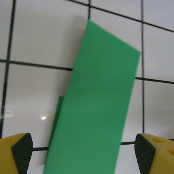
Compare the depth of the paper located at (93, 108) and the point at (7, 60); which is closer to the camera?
The point at (7, 60), it seems.
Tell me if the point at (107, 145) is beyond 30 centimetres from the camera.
no
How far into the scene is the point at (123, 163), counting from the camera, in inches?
Estimated at 8.2 inches.
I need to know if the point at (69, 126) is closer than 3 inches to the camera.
no
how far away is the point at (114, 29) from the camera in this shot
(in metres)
Close to 0.226 metres.
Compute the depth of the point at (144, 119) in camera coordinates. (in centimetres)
It's 23.1 centimetres away.
